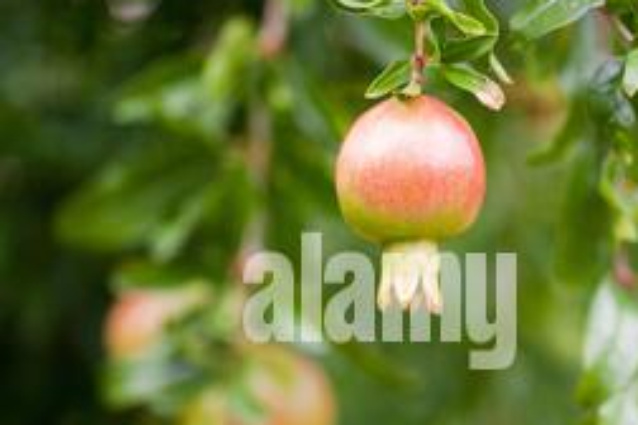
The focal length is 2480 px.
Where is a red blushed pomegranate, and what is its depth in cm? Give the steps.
Location: (411, 190)
Edge pixels: (411, 304), (413, 97)
Apparent size = √((413 - 411)² + (304 - 97)²) = 207 px
Actual size ≈ 7.2 cm
Depth = focal length × actual size / apparent size = 2480 × 7.2 / 207 = 86.3 cm
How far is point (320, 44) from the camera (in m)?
1.260
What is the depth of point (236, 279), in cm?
118.6
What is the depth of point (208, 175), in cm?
123.5
